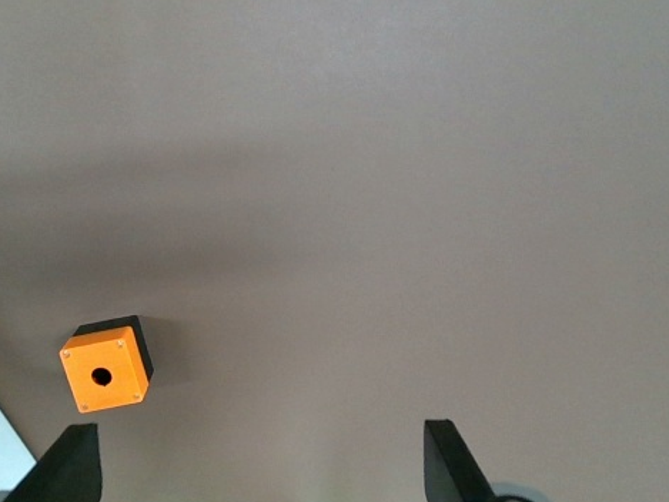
Prompt: Pick the nearer of pixel (44, 157) and pixel (606, 261).
Response: pixel (44, 157)

Prompt: Estimate the camera's range to pixel (313, 50). I need it in centimeters.
Response: 56.6

Prompt: how far away is pixel (338, 298) from the camera in this shot
I need it in centimeters.
Response: 65.5

Prompt: Along the viewing direction, how far away is pixel (24, 191) (centimeters)?
Response: 57.8

Prompt: Quick one: depth of pixel (479, 173) (centimeters)?
Response: 62.5

Prompt: depth from camera for pixel (278, 42)
I need it in centimeters.
Response: 56.0

